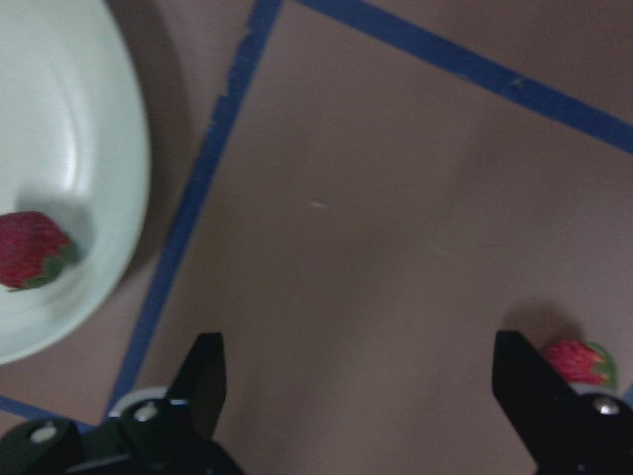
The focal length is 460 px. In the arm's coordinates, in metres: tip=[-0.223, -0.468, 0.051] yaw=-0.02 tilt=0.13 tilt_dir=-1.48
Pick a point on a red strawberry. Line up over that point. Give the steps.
Red strawberry: pixel (36, 249)
Where the gripper would land: (350, 284)
Offset right in the image ≈ -0.125 m
Offset up in the image ≈ 0.027 m
Image right, in the arm's axes = (cos(yaw), sin(yaw)) = (cos(-0.02), sin(-0.02)) = (1.000, -0.020)
Image up, in the arm's axes = (-sin(yaw), cos(yaw)) = (0.020, 1.000)
Move = offset right * image right + offset up * image up = -0.125 * (1.000, -0.020) + 0.027 * (0.020, 1.000) = (-0.124, 0.029) m
Target = tip + move = (-0.223, -0.468) + (-0.124, 0.029) = (-0.347, -0.439) m
Distance to move = sqrt((-0.124)^2 + 0.029^2) = 0.127 m
Lined up before the move (within 0.02 m)? 0.127 >= 0.02, so no
